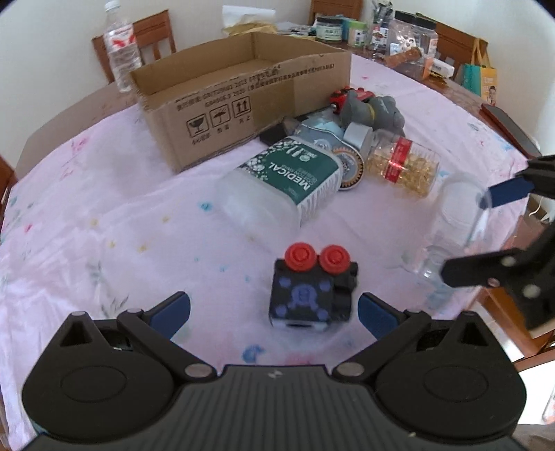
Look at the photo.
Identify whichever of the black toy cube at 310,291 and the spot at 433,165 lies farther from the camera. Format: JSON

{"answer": "spot at 433,165"}

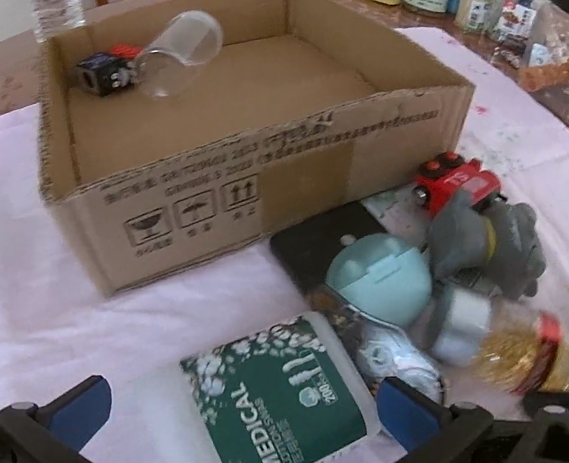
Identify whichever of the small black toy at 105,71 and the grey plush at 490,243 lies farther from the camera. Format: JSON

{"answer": "small black toy"}

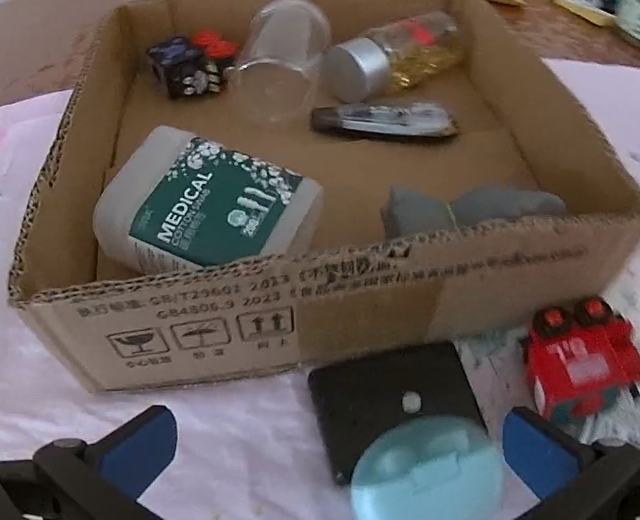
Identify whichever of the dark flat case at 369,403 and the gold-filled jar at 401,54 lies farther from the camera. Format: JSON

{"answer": "gold-filled jar"}

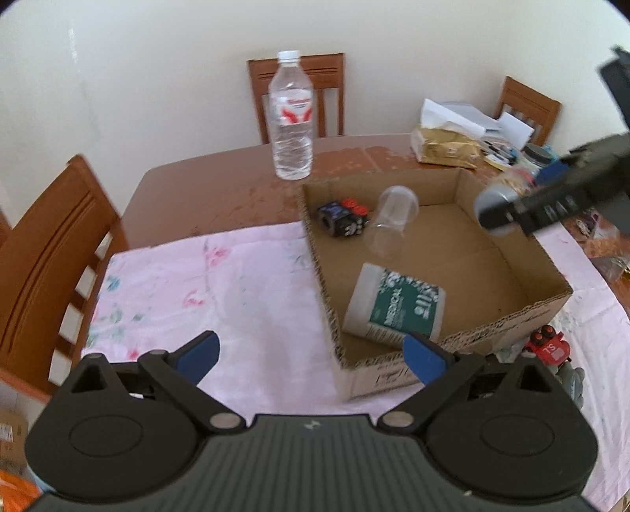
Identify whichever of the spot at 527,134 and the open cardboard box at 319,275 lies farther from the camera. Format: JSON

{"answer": "spot at 527,134"}

